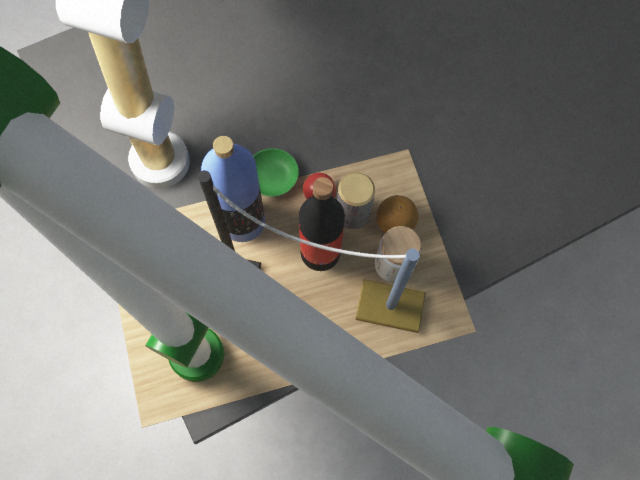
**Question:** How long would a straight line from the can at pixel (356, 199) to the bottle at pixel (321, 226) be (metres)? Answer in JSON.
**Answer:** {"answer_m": 0.14}

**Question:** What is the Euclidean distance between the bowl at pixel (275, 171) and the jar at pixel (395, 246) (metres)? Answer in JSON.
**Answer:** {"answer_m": 0.31}

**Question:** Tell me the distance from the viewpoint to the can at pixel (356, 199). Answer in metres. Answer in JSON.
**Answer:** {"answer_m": 1.20}

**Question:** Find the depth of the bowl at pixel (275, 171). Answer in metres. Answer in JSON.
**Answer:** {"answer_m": 1.35}

